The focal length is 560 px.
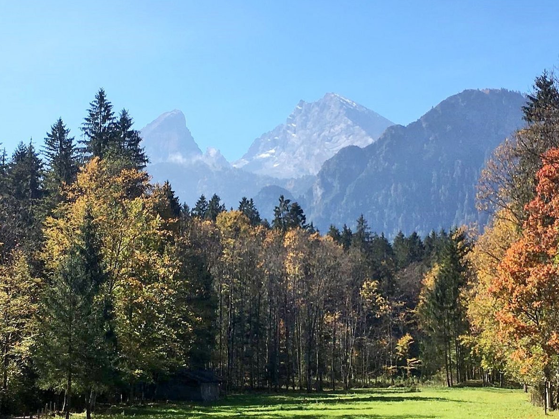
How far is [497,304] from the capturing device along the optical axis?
3425 centimetres

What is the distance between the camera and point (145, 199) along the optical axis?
47.4 m

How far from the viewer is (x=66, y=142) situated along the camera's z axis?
68.1m

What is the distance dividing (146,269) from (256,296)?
35.8 m

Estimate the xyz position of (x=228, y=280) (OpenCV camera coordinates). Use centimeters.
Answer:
(-645, 893, 7079)

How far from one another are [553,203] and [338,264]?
46.1 m

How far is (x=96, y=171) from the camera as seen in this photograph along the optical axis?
4518 cm

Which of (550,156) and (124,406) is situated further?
(124,406)

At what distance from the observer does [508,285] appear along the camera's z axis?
101 feet

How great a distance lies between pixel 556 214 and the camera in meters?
27.3

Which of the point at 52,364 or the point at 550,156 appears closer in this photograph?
the point at 550,156

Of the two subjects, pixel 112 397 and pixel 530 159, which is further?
pixel 112 397

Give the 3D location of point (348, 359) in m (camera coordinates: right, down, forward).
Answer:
(9.68, 21.12, 78.71)

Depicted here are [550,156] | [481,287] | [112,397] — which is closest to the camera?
[550,156]

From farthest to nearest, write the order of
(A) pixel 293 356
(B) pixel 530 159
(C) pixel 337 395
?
1. (A) pixel 293 356
2. (C) pixel 337 395
3. (B) pixel 530 159

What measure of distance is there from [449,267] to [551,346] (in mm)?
45508

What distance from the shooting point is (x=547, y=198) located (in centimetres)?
3070

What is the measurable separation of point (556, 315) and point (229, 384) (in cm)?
4711

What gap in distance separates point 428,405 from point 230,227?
4162cm

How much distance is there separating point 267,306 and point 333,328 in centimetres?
990

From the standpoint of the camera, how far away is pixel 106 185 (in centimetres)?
4465

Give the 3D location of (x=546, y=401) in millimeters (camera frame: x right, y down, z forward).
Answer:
(16945, 12165, 35490)

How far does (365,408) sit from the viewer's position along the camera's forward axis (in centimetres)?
4322
